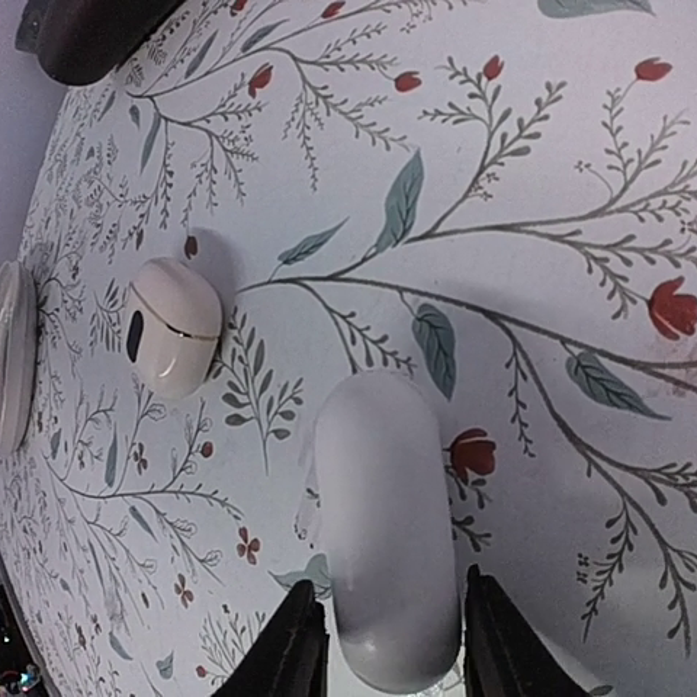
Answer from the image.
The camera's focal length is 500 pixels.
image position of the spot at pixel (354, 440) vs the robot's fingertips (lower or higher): higher
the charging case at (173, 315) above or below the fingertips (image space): above
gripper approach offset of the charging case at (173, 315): 8 cm
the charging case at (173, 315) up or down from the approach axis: up
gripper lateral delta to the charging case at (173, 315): left: 7 cm
